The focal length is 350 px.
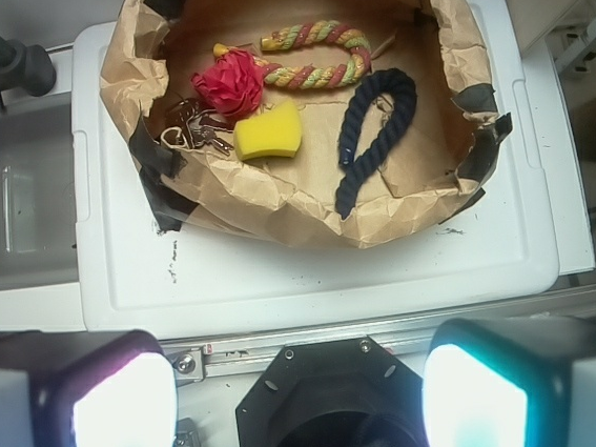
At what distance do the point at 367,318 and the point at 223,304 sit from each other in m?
0.12

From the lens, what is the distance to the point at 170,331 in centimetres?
28.2

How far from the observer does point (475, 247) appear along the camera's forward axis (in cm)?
29.1

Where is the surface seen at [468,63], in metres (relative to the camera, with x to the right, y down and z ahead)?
(0.104, -0.097, 0.207)

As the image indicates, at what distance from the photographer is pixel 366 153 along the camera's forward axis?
29.7 centimetres

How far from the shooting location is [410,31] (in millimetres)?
312

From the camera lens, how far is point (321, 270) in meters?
0.29

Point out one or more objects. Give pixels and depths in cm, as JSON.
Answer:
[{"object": "white lid", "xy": [285, 277], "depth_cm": 28.8}]

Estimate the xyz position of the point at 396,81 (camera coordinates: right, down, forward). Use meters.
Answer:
(0.086, -0.124, 0.302)

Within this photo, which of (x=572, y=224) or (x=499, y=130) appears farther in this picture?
(x=572, y=224)

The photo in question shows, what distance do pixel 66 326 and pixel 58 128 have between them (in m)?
0.18

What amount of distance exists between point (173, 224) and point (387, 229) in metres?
0.18

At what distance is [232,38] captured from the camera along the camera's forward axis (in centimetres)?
31.2

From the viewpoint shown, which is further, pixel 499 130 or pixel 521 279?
pixel 521 279

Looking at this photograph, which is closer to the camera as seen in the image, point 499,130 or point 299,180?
point 499,130

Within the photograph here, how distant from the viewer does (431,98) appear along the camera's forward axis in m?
0.31

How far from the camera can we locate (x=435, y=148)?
30.1cm

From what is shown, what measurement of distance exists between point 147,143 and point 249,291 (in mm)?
145
